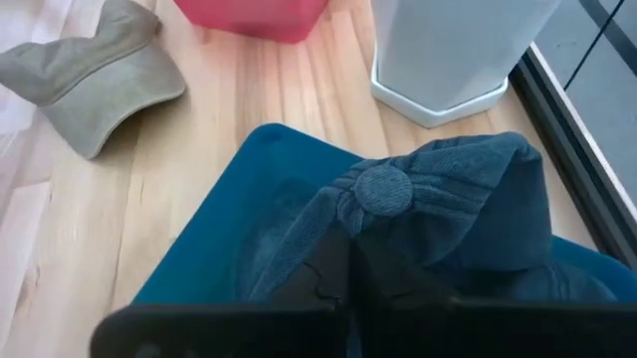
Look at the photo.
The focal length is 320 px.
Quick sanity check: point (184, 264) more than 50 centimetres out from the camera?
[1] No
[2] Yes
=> 1
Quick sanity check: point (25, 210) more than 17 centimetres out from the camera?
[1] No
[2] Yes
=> 2
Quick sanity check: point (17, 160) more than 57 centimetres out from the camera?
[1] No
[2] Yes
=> 1
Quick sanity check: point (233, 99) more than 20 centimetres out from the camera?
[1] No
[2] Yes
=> 2
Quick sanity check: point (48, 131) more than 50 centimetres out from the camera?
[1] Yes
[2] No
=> 2
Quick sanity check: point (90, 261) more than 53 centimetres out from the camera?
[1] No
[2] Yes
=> 1
